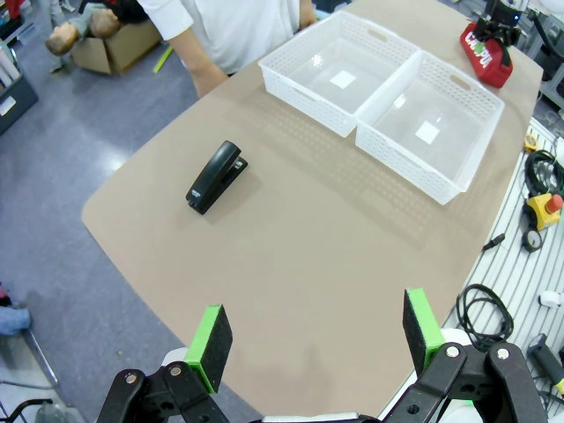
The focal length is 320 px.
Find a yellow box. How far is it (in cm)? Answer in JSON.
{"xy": [542, 207], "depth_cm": 59.6}
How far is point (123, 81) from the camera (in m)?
1.951
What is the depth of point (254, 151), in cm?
55.7
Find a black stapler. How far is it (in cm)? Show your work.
Location: (216, 176)
Endpoints: (191, 206), (239, 149)
Span in the image = √((239 - 191)² + (206 - 149)²) = 75 px
Actual span ≈ 11.7 cm
Distance = focal length · actual span / span in the image = 320 · 11.7 / 75 = 49.9 cm
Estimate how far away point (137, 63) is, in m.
2.021
